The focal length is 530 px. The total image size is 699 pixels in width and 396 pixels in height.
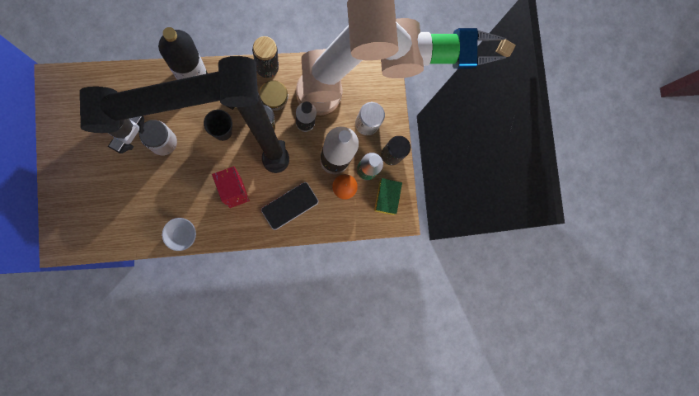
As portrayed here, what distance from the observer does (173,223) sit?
149.1 centimetres

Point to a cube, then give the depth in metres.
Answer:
[505, 48], 1.328 metres

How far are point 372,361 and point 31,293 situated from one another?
1.522 meters

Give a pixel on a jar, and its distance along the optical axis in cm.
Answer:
(158,138), 141.8 cm

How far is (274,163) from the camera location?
1439mm

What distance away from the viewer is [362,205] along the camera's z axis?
5.167 ft

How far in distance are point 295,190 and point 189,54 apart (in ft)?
1.559

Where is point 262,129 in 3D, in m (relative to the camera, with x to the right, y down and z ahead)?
(-0.182, -0.143, 1.102)

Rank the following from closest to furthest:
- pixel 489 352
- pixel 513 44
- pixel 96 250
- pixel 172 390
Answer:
pixel 513 44, pixel 96 250, pixel 172 390, pixel 489 352

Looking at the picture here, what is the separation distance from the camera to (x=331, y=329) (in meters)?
2.396

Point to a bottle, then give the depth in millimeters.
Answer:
[369, 167], 1451 millimeters

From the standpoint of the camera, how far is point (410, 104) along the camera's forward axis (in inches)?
100.70

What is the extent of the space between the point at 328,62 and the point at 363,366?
5.106ft

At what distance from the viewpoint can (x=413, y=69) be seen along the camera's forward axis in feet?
4.286

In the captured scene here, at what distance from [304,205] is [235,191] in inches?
10.15

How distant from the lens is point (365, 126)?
1506 mm

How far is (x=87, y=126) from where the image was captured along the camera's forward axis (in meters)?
0.893

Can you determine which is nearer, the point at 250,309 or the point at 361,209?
the point at 361,209

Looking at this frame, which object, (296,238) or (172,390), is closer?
(296,238)

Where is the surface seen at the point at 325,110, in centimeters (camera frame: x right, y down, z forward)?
(-7.2, -25.8, 156.0)

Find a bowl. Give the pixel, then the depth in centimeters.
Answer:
(179,234), 150.4 centimeters
